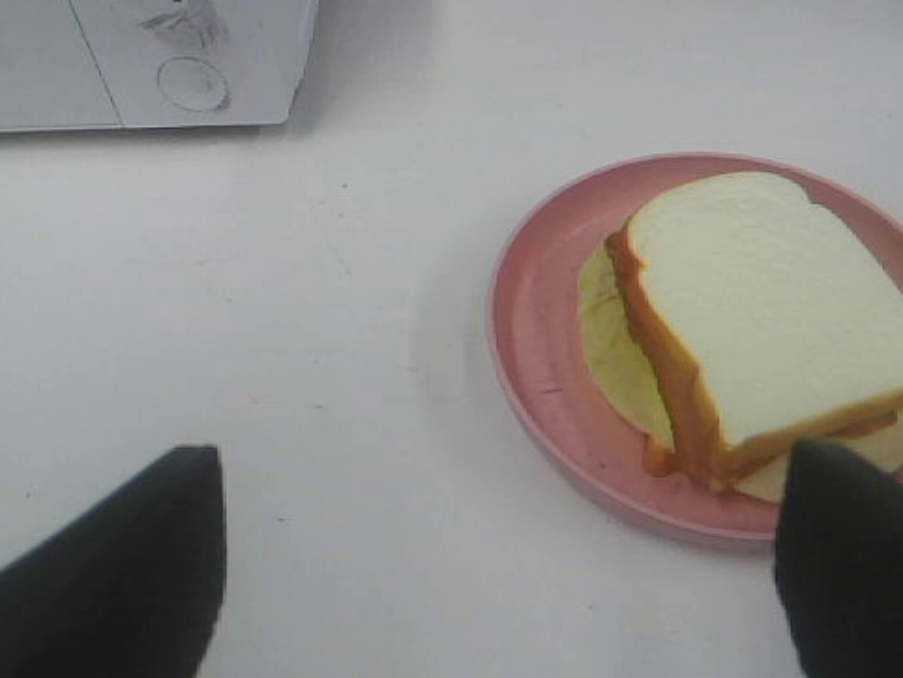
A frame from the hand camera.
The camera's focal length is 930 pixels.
**Question:** Would you agree or disagree that, from the camera's view, the sandwich seen at column 782, row 304 is not on the gripper's right?
**Answer:** disagree

**Question:** If this photo were cut into a left photo and a right photo, which one, left or right, would the sandwich seen at column 782, row 304 mostly be missing from?
**Answer:** left

